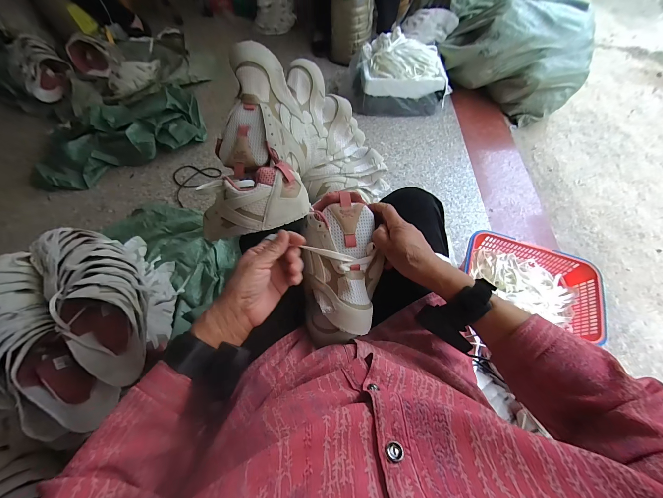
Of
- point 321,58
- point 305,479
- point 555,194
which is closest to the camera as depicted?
point 305,479

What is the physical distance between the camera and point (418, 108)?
130.0 cm

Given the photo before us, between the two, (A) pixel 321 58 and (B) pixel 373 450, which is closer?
(B) pixel 373 450

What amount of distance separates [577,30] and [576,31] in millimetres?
15

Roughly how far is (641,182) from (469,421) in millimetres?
1808

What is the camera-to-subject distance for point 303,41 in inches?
64.59

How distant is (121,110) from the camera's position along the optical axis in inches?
50.34

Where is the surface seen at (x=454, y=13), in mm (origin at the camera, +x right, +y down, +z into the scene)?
(610, -1172, 1394)

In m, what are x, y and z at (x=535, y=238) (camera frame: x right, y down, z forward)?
(0.733, -0.038, 1.007)

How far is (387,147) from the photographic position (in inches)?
48.62

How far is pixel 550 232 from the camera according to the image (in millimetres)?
1021

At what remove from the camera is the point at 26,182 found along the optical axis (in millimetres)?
1103

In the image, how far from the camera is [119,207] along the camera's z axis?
104.9 cm

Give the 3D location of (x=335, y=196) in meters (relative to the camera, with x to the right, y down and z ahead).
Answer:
(0.006, -0.082, 0.436)

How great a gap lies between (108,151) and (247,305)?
3.931 feet

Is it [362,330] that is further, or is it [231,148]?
[231,148]

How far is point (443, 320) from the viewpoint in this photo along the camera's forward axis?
357 mm

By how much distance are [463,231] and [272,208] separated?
2.720 ft

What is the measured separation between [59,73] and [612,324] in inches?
100.92

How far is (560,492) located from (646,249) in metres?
1.44

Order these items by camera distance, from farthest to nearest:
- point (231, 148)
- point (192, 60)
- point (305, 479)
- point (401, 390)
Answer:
point (192, 60), point (231, 148), point (401, 390), point (305, 479)

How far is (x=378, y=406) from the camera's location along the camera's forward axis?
22.0 cm

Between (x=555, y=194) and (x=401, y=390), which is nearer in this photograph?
(x=401, y=390)
